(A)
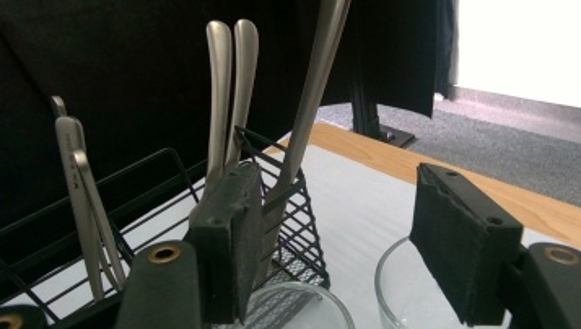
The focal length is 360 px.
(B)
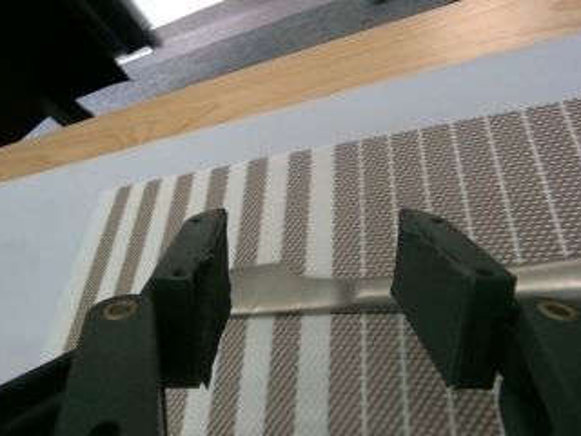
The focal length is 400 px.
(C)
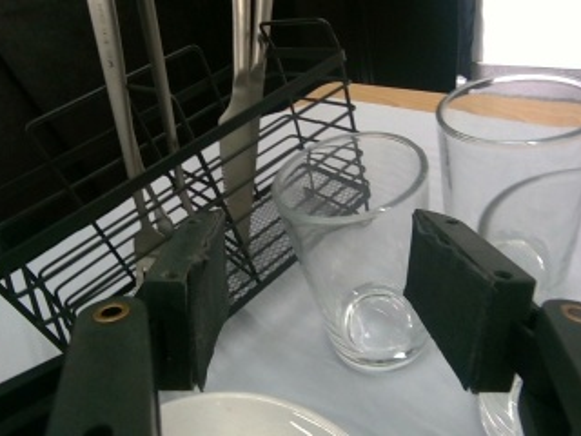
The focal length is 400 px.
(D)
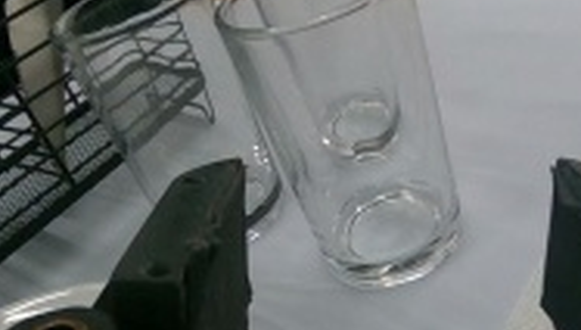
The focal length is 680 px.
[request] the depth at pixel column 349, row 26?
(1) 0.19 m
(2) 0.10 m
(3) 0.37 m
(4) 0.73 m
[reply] (1)
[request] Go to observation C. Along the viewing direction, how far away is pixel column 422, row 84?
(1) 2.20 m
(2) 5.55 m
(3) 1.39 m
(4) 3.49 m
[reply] (3)
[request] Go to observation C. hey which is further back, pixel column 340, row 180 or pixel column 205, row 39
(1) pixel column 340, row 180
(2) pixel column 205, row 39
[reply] (2)
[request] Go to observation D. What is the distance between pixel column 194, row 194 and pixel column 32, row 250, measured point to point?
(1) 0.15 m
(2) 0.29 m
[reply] (2)
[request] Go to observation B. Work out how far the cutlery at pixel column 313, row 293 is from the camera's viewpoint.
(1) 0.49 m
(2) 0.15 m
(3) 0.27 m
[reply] (2)
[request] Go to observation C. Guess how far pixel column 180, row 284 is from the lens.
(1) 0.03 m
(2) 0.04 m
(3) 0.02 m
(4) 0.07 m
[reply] (4)
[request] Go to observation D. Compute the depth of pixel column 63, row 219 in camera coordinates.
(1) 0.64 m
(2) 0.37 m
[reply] (2)
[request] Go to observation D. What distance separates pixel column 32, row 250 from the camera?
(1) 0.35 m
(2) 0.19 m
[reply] (1)
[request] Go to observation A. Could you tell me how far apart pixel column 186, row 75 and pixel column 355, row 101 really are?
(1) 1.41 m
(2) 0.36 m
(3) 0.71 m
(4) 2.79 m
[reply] (3)
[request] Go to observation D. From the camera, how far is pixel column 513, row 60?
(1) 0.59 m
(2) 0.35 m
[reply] (2)
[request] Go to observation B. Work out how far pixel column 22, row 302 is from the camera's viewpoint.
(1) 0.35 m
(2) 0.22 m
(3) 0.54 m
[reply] (2)
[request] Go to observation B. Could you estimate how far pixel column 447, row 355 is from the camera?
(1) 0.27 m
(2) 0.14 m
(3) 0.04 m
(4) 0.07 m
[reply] (4)
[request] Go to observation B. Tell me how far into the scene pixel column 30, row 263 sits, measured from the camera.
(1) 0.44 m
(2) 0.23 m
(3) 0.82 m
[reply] (2)
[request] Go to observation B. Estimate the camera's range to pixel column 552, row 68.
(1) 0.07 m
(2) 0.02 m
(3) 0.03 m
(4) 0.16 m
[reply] (4)
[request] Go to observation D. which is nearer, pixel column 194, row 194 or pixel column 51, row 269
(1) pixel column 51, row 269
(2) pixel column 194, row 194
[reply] (2)
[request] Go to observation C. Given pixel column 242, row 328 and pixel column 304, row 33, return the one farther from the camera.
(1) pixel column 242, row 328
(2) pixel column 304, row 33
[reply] (2)
